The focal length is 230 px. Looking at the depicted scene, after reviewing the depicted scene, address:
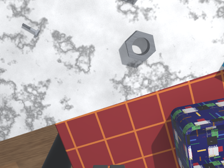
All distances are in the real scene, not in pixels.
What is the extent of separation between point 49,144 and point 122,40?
37.62 inches

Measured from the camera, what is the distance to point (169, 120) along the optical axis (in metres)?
0.373

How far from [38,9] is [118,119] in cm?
20.6

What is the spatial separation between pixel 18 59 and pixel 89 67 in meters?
0.108

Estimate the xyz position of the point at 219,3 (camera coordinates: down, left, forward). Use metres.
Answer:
(-0.114, -0.153, 0.331)

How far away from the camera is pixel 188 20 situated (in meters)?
0.336

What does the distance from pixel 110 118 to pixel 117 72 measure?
0.077 metres

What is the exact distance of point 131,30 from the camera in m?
0.338

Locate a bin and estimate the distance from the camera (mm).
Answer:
[211,144], 381 mm

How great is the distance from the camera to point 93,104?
364 mm

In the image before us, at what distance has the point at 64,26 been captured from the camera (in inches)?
13.18

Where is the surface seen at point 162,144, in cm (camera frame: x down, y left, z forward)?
(10.0, -8.4, 38.3)

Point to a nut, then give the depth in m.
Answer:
[148, 50], 0.327 m

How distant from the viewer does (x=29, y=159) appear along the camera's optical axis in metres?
1.174

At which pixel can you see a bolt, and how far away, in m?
(32,29), 0.328 m

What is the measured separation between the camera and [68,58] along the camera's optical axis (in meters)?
0.346

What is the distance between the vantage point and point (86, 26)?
33.5 cm
